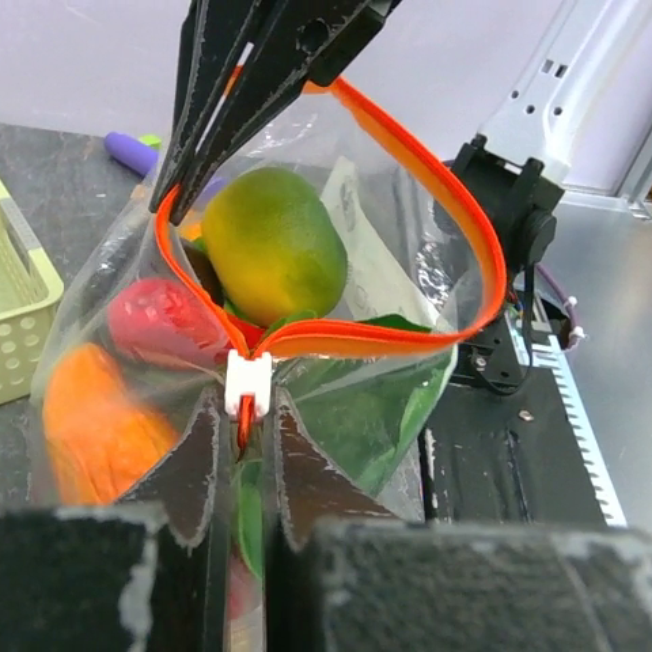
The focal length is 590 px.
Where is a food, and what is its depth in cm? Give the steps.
Pixel: (275, 245)
Edge pixels: (218, 274), (331, 223)
Span in the image = sqrt((331 - 218)**2 + (274 - 223)**2) = 124 px
Actual span ~ 5.2 cm
Depth = focal length * actual span / span in the image = 590 * 5.2 / 124 = 24.7 cm
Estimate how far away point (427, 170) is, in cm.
22.2
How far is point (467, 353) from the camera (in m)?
0.478
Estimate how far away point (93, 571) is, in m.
0.031
